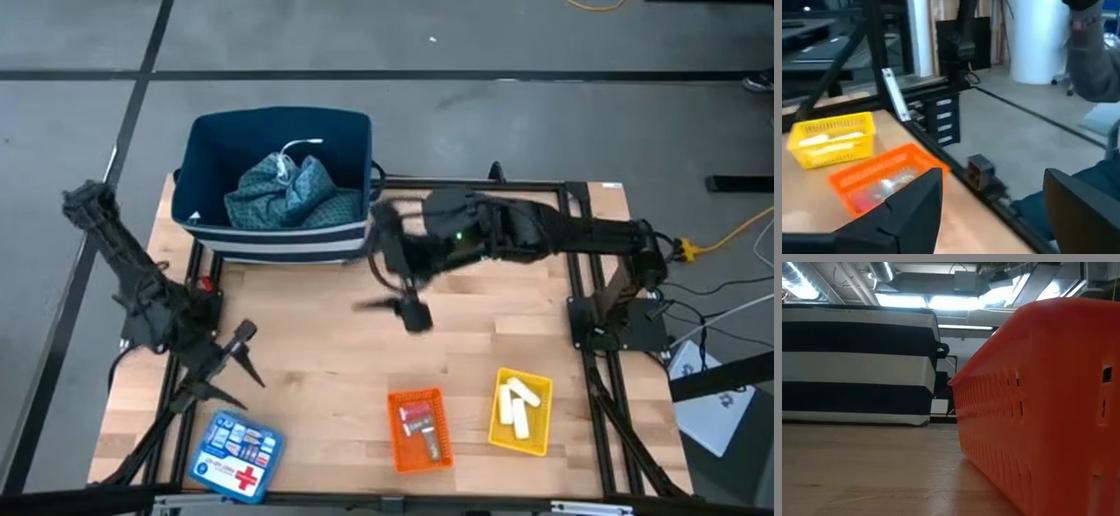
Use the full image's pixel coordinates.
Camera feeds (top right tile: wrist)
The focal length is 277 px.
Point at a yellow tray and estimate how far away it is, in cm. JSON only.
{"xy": [832, 140], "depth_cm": 52.4}
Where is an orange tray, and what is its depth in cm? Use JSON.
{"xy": [913, 158], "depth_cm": 50.2}
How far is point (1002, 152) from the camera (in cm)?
186.8
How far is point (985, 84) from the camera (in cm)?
323.9
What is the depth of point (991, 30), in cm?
351.9
